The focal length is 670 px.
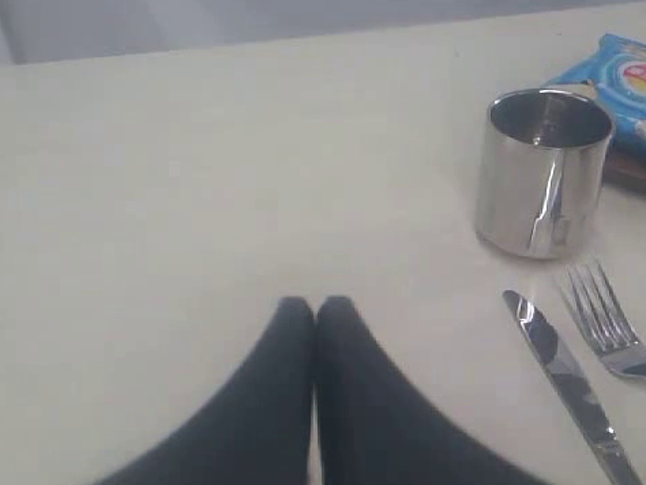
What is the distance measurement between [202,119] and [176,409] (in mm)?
279

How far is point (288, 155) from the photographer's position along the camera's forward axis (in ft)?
1.596

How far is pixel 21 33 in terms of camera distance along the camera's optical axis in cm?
84.7

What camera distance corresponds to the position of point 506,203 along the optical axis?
37.3cm

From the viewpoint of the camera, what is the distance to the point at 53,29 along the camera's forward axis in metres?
0.852

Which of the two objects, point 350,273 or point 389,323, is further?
point 350,273

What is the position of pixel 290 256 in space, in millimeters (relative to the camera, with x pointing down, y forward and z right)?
(8, 399, -19)

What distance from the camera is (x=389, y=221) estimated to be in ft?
1.388

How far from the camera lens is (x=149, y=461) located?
0.067 meters

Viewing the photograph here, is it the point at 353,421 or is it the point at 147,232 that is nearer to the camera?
the point at 353,421

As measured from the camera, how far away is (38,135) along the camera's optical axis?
0.520 m

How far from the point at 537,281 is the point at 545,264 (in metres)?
0.016

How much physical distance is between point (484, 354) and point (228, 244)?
164 mm

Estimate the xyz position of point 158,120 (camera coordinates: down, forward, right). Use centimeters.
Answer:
(-9.8, 53.4, -13.2)

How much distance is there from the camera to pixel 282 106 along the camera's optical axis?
546 mm

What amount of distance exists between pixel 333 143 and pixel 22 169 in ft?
0.739

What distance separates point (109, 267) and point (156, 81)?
0.821 ft

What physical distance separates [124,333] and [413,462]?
0.313m

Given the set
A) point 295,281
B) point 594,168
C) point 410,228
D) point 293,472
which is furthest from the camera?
point 410,228

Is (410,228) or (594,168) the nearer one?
(594,168)

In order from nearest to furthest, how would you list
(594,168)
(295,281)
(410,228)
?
(594,168) < (295,281) < (410,228)

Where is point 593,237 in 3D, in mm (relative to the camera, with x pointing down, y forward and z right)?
(-3, 406, 162)

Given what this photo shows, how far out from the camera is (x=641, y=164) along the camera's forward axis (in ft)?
1.461
